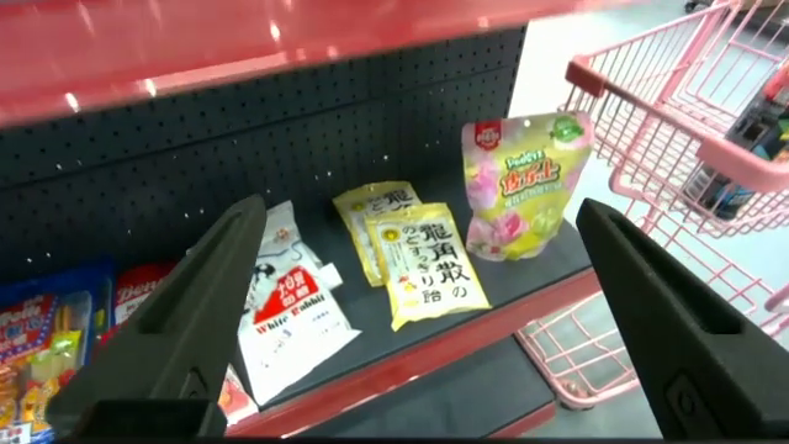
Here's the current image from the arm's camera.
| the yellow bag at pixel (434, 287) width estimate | 4.8 inches |
